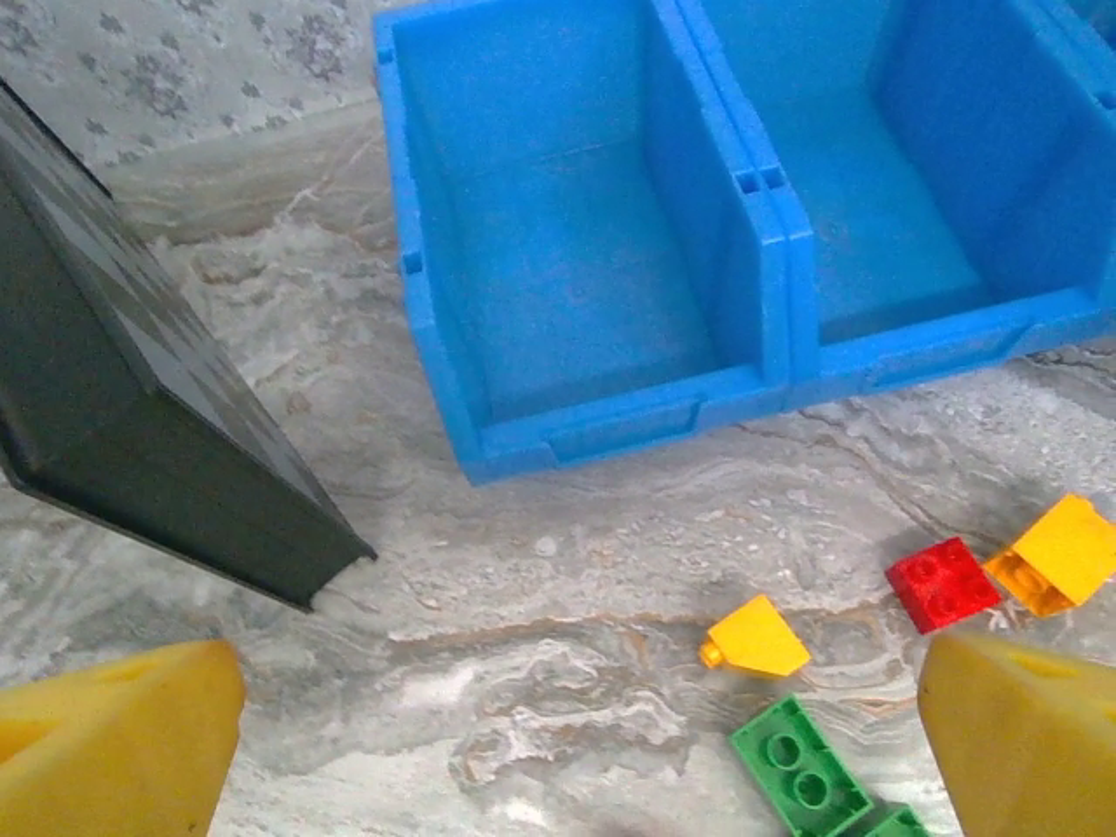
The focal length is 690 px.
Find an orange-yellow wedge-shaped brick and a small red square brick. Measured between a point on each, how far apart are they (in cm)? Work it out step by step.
Orange-yellow wedge-shaped brick: at (759, 637), depth ≈ 28.0 cm
Small red square brick: at (942, 581), depth ≈ 29.4 cm
Difference in the image plane ≈ 8.6 cm
Depth difference = 29.4 − 28.0 = 1.4 cm
Straight-line distance = √(difference in the image plane² + depth difference²) = √(8.6² + 1.4²) = 8.7 cm
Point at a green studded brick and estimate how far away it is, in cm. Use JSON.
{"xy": [794, 759], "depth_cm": 27.2}
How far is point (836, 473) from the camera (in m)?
0.339
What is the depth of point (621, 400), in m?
0.307
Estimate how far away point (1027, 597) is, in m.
0.300
